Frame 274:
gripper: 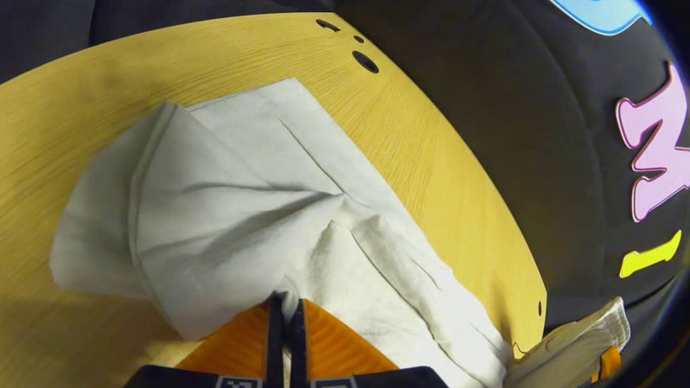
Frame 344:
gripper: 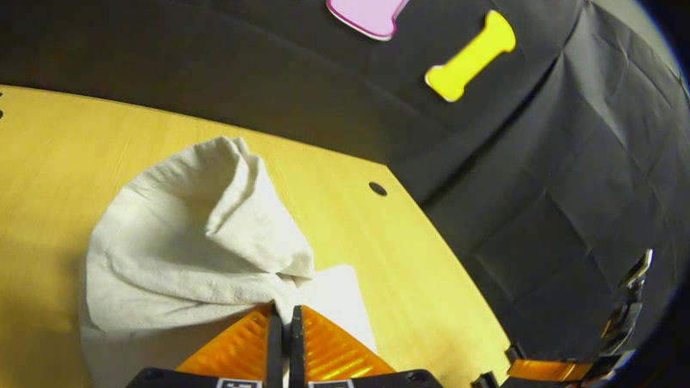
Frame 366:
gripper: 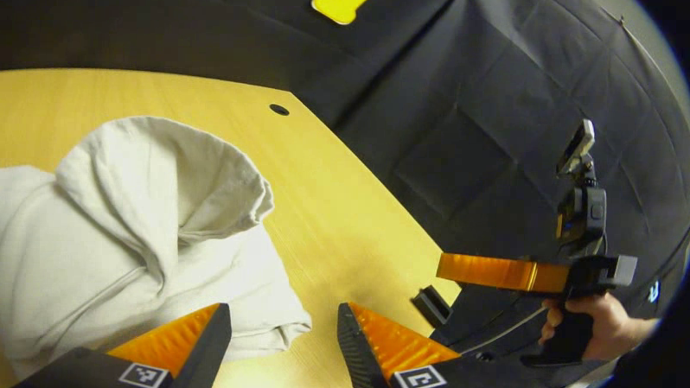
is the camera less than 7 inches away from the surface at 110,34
No
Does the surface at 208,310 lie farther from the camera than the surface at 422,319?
No
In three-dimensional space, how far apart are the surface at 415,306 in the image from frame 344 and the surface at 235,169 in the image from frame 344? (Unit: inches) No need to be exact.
16 inches
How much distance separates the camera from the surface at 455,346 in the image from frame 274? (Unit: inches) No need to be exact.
8 inches
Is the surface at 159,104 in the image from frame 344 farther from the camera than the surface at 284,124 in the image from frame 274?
Yes
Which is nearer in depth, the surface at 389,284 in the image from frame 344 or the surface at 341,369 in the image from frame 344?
The surface at 341,369 in the image from frame 344
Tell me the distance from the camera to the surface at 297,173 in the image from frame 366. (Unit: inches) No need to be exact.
20 inches
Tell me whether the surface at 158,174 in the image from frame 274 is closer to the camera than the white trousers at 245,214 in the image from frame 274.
Yes
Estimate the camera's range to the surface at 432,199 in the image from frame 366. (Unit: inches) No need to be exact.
33 inches
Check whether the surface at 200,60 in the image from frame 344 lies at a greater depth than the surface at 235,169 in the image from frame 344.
Yes
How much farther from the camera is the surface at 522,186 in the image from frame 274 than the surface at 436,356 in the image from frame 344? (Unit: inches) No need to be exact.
6 inches
